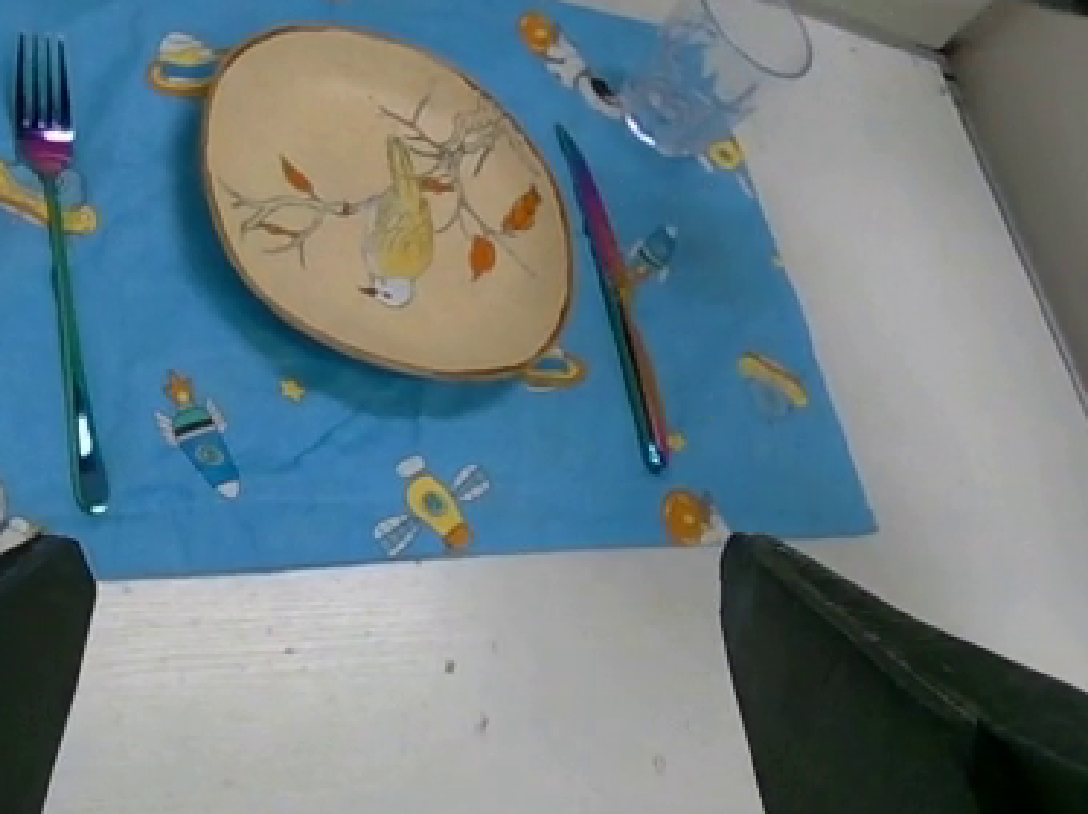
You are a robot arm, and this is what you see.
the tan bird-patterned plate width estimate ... 19 cm
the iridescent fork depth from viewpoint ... 48 cm
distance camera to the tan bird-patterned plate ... 55 cm
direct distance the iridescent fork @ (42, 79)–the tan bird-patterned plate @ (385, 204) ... 16 cm
